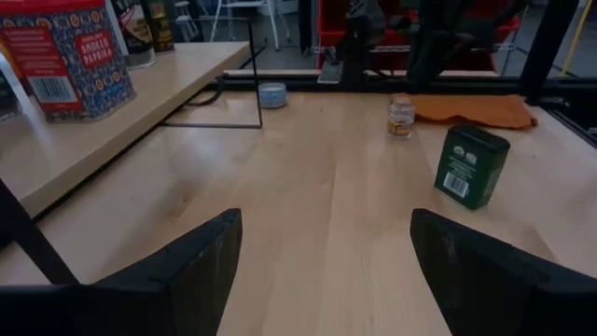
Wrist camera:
Where's the red-lidded tin at (57, 33) relative to the claw, left or right? Answer in a sentence.
In this image, the red-lidded tin at (57, 33) sits on the gripper's left.

How far in the gripper's pointing direction does the red-lidded tin at (57, 33) lie beyond the fingertips? Answer in a sentence.
Depth-wise, along the approach, the red-lidded tin at (57, 33) lies in front of the fingers by 0.123 metres.

Robot, how far up or down in your own frame do you need to shift to line up with the red-lidded tin at (57, 33)? Answer in a sentence.
Viewed through the wrist-mounted camera, the red-lidded tin at (57, 33) is displaced vertically from the gripper's boresight by 0.074 metres up.

